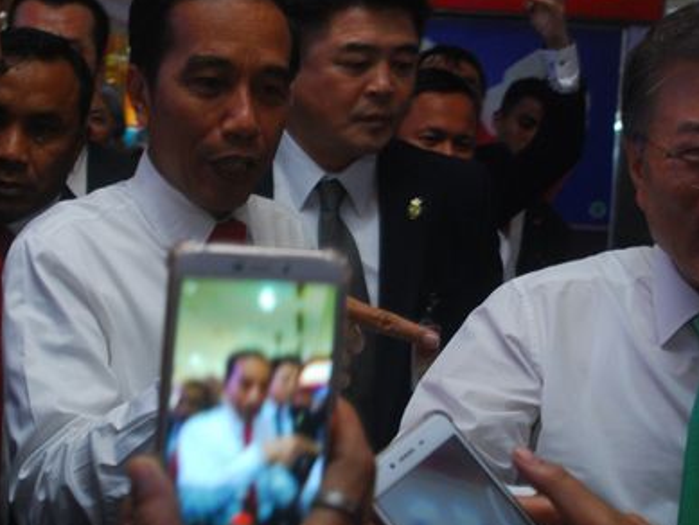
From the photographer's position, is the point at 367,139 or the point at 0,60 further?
the point at 367,139

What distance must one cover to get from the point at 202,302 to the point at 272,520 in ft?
0.56

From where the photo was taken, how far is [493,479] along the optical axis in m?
1.08

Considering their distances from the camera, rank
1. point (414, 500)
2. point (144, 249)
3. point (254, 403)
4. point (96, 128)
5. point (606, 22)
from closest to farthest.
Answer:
point (254, 403) < point (414, 500) < point (144, 249) < point (96, 128) < point (606, 22)

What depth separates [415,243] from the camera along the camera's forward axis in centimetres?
221

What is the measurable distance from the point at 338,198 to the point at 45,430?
1016 millimetres

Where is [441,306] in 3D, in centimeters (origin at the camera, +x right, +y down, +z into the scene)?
(19, 9, 221)

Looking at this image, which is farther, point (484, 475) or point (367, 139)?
point (367, 139)

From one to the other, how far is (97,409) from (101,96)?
2.32 m

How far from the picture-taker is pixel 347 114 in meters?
2.35

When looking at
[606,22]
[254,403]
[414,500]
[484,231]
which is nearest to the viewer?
[254,403]

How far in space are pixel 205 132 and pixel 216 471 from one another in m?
1.01

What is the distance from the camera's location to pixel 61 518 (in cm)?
133

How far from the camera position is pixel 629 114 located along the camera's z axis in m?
1.66

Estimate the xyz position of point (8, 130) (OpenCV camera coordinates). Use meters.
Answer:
(-0.65, -0.25, 2.08)

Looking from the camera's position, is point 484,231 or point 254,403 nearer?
point 254,403

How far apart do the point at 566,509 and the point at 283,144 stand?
1446 mm

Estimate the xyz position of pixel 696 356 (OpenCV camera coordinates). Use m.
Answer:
(0.49, 0.13, 1.53)

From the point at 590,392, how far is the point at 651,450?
113 millimetres

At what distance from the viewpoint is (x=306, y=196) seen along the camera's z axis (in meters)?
2.29

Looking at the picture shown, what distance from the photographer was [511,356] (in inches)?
60.7

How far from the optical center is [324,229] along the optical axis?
7.31ft

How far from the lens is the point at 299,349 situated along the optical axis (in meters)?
0.83
